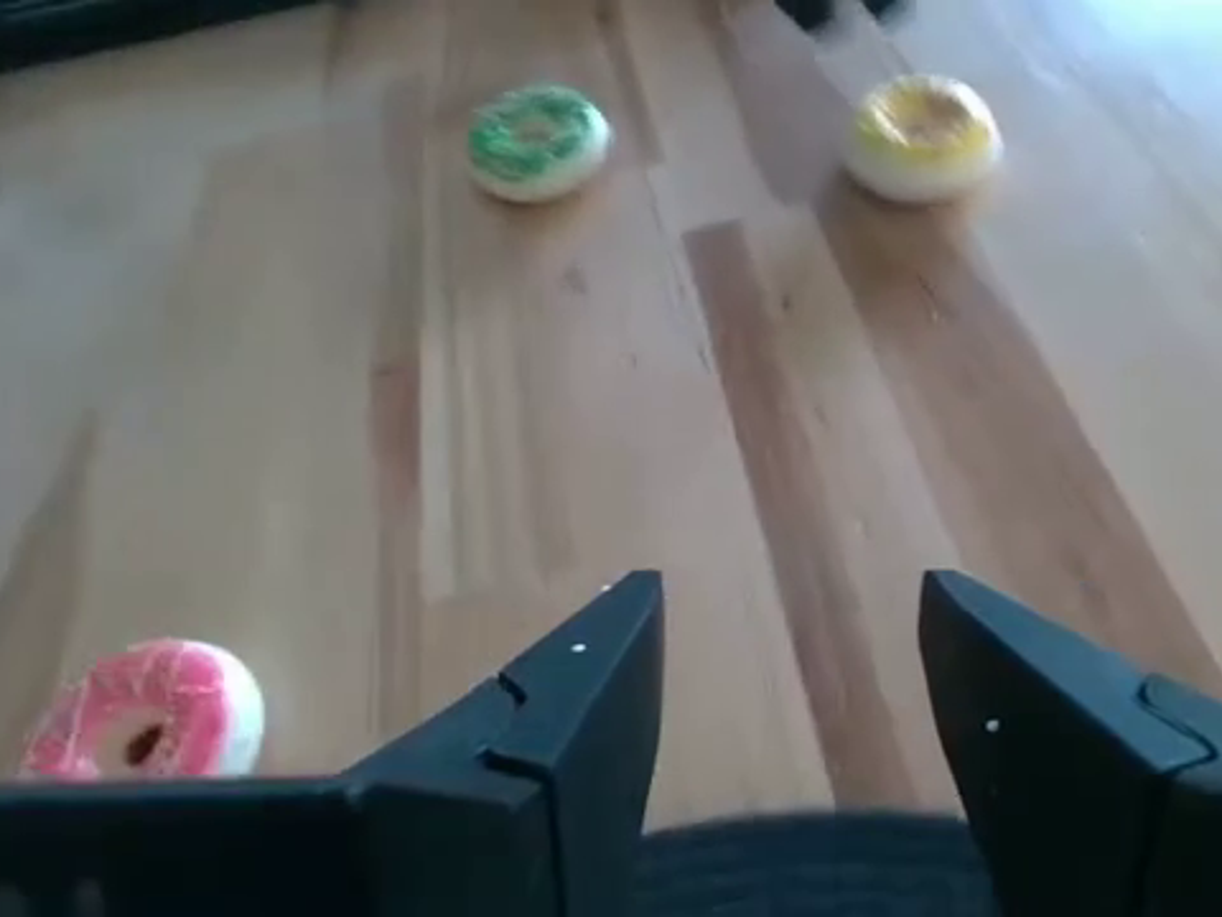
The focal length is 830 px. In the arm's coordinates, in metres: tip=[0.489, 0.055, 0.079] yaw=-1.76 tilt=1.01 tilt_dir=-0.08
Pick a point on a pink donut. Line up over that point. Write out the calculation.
Pink donut: pixel (161, 714)
Spot straight below the gripper: (841, 775)
Error right in the picture ≈ -0.146 m
Error up in the picture ≈ 0.012 m
Picture right, in the arm's axes = (cos(yaw), sin(yaw)) = (cos(-1.76), sin(-1.76)) = (-0.188, -0.982)
Picture up, in the arm's axes = (-sin(yaw), cos(yaw)) = (0.982, -0.188)
Move = error right * picture right + error up * picture up = -0.146 * (-0.188, -0.982) + 0.012 * (0.982, -0.188) = (0.039, 0.141) m
Target = tip + move = (0.489, 0.055) + (0.039, 0.141) = (0.528, 0.196) m
Distance to move = sqrt(0.039^2 + 0.141^2) = 0.146 m
Lined up before moving (within 0.02 m)? 0.146 >= 0.02, so no
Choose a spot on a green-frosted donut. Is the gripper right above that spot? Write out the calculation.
Green-frosted donut: pixel (540, 123)
Spot straight below the gripper: (841, 775)
Error right in the picture ≈ -0.086 m
Error up in the picture ≈ 0.217 m
Picture right, in the arm's axes = (cos(yaw), sin(yaw)) = (cos(-1.76), sin(-1.76)) = (-0.188, -0.982)
Picture up, in the arm's axes = (-sin(yaw), cos(yaw)) = (0.982, -0.188)
Move = error right * picture right + error up * picture up = -0.086 * (-0.188, -0.982) + 0.217 * (0.982, -0.188) = (0.229, 0.044) m
Target = tip + move = (0.489, 0.055) + (0.229, 0.044) = (0.718, 0.099) m
Distance to move = sqrt(0.229^2 + 0.044^2) = 0.233 m
Lined up (within 0.02 m)? 0.233 >= 0.02, so no
